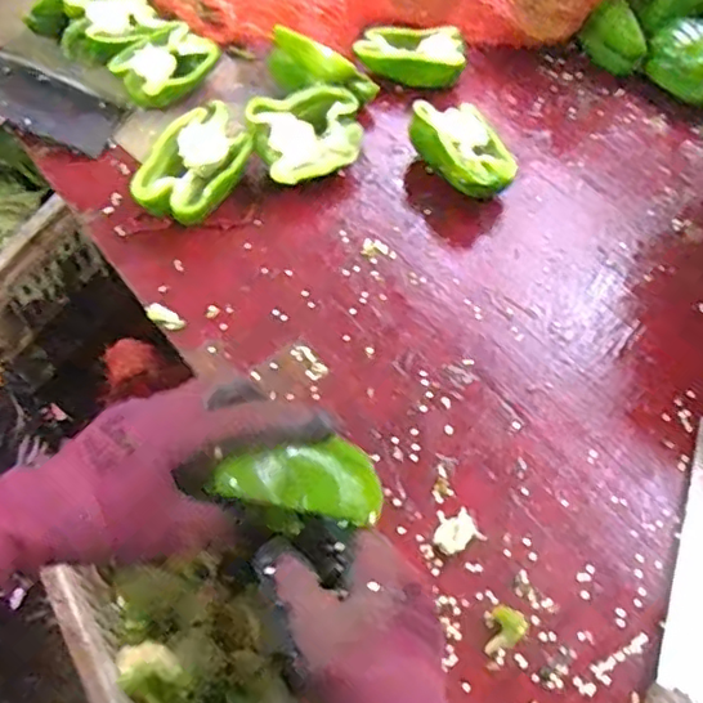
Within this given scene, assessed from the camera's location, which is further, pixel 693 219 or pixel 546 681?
pixel 693 219

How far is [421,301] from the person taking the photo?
0.58 m

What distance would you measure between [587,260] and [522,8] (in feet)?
1.01

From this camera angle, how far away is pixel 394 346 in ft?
1.82

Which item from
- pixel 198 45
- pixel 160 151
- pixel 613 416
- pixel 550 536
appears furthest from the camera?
pixel 198 45

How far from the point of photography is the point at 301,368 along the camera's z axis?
1.774 ft

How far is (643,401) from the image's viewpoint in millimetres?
540

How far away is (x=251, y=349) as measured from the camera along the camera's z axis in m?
0.56

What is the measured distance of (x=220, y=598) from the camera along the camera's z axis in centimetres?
66.6

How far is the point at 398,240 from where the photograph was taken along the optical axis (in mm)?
617

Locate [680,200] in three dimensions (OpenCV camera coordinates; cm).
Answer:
(29.8, -13.7, 65.0)

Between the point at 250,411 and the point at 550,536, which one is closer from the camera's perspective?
the point at 250,411

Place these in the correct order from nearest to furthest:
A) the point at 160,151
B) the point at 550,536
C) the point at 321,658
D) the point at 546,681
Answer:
the point at 321,658, the point at 546,681, the point at 550,536, the point at 160,151

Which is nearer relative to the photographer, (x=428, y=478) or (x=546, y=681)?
(x=546, y=681)

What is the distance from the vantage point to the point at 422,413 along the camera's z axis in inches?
20.69

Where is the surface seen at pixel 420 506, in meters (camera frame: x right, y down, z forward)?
(0.046, 0.105, 0.485)

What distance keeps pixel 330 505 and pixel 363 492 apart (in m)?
0.02

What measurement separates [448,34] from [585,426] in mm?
450

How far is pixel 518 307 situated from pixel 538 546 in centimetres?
19.5

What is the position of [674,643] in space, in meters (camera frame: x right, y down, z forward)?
(0.198, 0.179, 0.442)

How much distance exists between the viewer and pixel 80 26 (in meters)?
0.74

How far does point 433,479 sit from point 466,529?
4.5 centimetres

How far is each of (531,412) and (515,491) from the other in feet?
0.22
